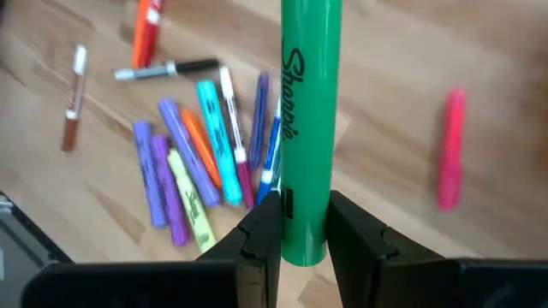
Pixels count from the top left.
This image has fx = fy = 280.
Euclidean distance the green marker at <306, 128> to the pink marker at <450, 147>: 7 in
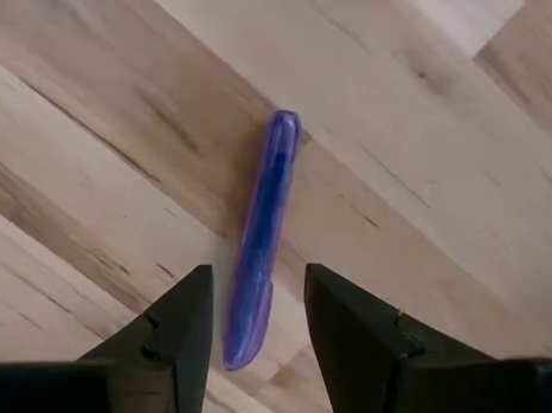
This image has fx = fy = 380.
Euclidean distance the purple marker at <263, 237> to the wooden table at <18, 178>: 3 in
